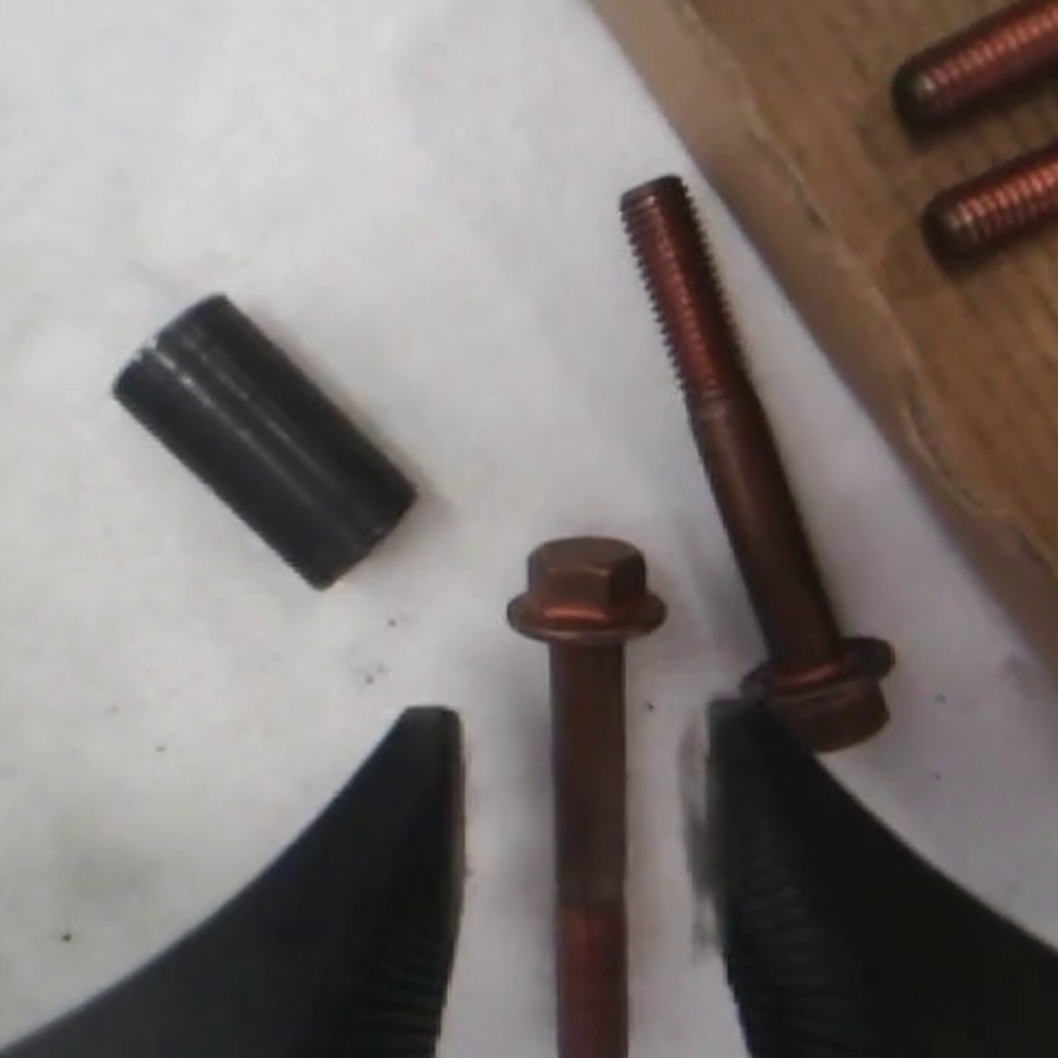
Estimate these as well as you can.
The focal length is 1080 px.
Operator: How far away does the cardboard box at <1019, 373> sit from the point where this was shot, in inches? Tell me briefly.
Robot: The depth of the cardboard box at <1019, 373> is 5.7 inches.
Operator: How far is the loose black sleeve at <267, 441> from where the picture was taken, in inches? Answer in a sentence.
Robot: From the lens, the loose black sleeve at <267, 441> is about 4.9 inches away.
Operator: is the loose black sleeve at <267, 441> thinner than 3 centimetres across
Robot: Yes.
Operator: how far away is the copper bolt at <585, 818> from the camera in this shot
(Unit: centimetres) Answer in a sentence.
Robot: In camera coordinates, the copper bolt at <585, 818> has a depth of 13.8 centimetres.
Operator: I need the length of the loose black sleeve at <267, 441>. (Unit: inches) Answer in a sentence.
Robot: The true length of the loose black sleeve at <267, 441>, not its pixel size, is 1.4 inches.
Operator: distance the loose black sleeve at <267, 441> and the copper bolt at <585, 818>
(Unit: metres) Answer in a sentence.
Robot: The loose black sleeve at <267, 441> and the copper bolt at <585, 818> sit about 0.062 metres from each other.
